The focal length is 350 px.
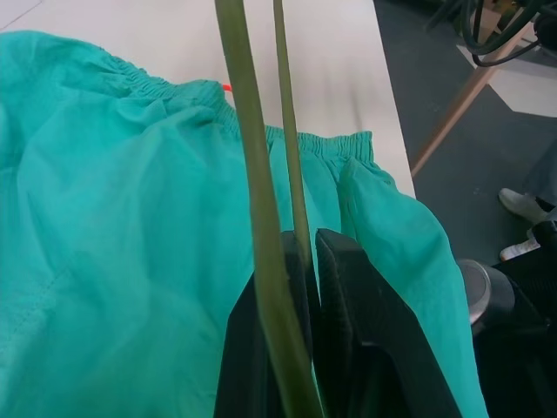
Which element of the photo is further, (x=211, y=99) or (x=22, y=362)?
(x=211, y=99)

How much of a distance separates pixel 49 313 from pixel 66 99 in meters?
0.142

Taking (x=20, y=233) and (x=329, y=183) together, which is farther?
(x=329, y=183)

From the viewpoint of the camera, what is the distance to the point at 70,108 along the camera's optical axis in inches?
8.58

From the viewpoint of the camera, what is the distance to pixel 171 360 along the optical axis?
6.21 inches

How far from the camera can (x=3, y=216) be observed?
0.567 feet

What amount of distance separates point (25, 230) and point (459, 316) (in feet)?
0.686

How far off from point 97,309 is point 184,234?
5.5cm

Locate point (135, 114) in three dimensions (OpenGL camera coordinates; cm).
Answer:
(-9.6, 6.4, -22.8)

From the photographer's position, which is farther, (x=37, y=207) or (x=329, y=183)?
(x=329, y=183)

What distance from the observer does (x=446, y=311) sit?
5.98 inches

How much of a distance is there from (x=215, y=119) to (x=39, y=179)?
4.53 inches

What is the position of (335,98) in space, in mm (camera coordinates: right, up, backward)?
(59, 116, -355)

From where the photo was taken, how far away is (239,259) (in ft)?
0.637

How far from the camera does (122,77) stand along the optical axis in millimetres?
240

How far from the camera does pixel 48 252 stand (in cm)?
16.4

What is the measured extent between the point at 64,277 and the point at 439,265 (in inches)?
7.03

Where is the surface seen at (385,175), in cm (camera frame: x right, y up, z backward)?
(7.5, 2.5, -24.3)

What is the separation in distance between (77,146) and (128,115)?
3.9 centimetres

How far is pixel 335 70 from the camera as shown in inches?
15.44

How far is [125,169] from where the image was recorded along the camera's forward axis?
0.631 ft
